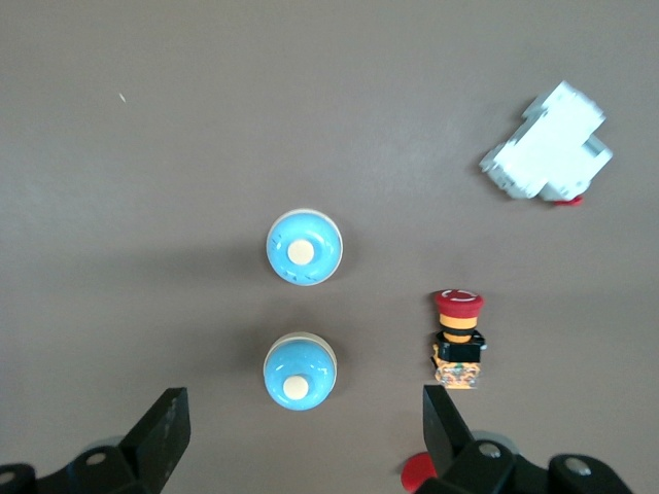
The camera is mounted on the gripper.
Estimate the real-world distance between the point at <584, 402> and the point at <40, 104>. I need it in cm. Roughly is fine. Tell me briefly. Answer: Measured in 3D, the distance from the point at <584, 402> to the point at <40, 104> is 54cm.
Could you work out the distance between the point at <227, 403> and the point at <283, 90>, in cm? Roughly is fine. Tell me briefly. Answer: The point at <283, 90> lies at a distance from the point at <227, 403> of about 28cm.
Depth reading at the point at <283, 90>, in cm? Roughly is fine. Tell me briefly. Answer: The point at <283, 90> appears at a camera distance of 33cm.
